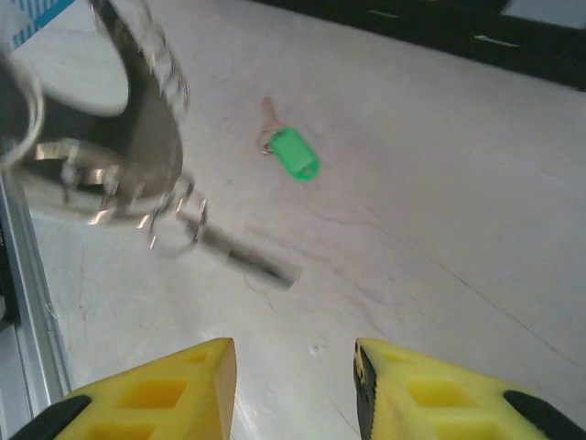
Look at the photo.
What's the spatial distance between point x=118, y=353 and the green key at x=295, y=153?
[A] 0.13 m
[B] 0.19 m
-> B
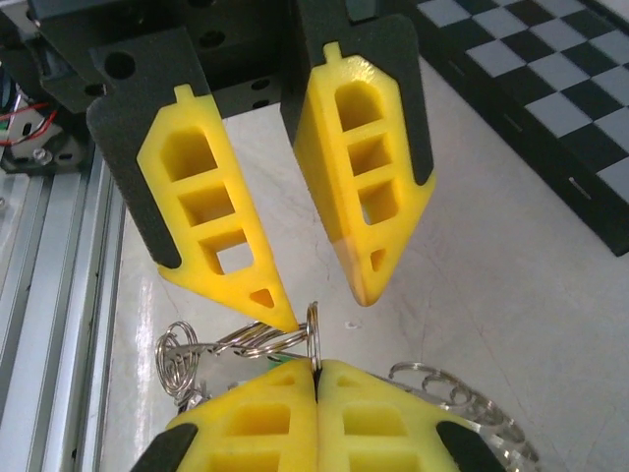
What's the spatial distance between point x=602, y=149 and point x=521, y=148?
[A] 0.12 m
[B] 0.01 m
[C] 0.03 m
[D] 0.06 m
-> D
